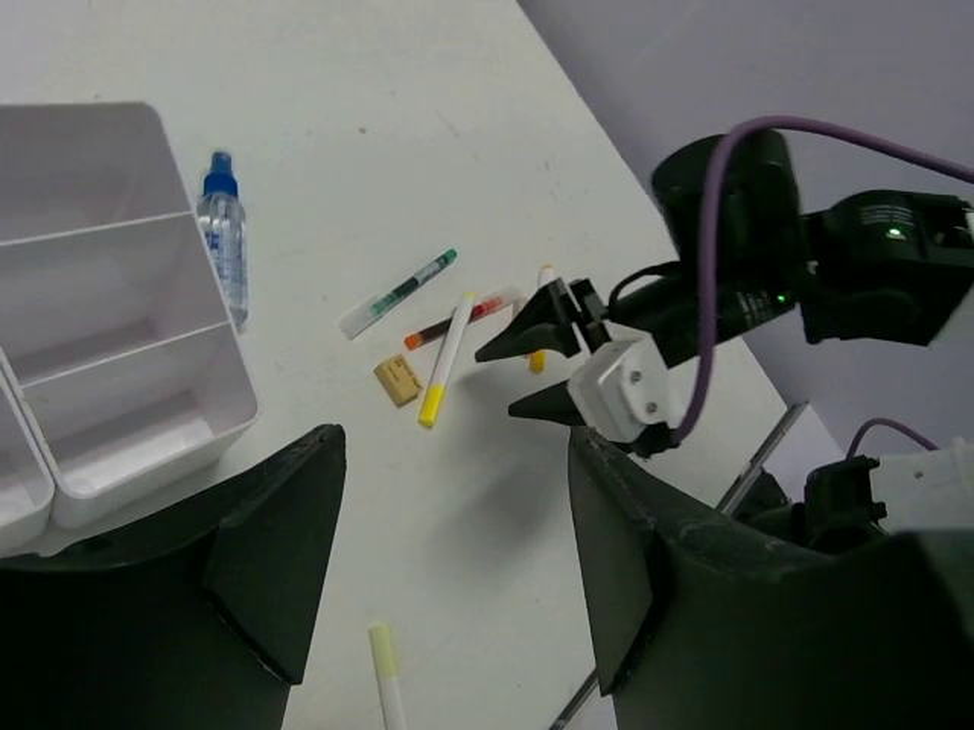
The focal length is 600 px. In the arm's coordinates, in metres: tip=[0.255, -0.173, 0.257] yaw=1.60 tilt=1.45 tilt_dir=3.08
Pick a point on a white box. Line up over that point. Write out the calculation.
White box: at (127, 394)
Going straight down, the gripper lands at: (215, 589)
Offset right in the picture ≈ -0.072 m
Offset up in the picture ≈ 0.084 m
Picture right, in the arm's axes = (cos(yaw), sin(yaw)) = (cos(1.60), sin(1.60)) = (-0.029, 1.000)
Picture up, in the arm's axes = (-sin(yaw), cos(yaw)) = (-1.000, -0.029)
Move = offset right * picture right + offset up * picture up = -0.072 * (-0.029, 1.000) + 0.084 * (-1.000, -0.029) = (-0.082, -0.074) m
Target = tip + move = (0.255, -0.173) + (-0.082, -0.074) = (0.173, -0.247) m
Distance to move = sqrt((-0.082)^2 + (-0.074)^2) = 0.110 m
Lined up already (within 0.02 m)? 0.110 >= 0.02, so no
